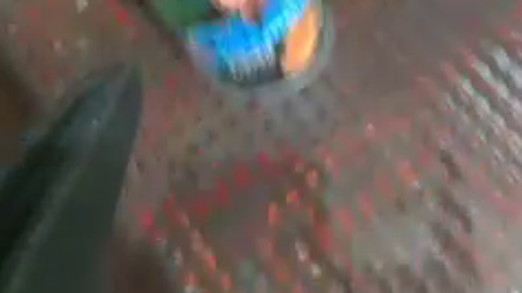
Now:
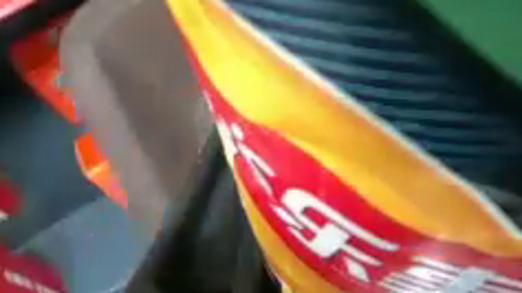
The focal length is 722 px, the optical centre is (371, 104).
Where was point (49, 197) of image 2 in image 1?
out of view
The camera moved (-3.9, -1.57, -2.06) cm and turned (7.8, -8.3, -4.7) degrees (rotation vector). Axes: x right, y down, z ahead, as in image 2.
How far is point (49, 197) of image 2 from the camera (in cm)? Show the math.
Match in image 1: out of view, so can't triangulate
Depth by eye: about 75.5 cm
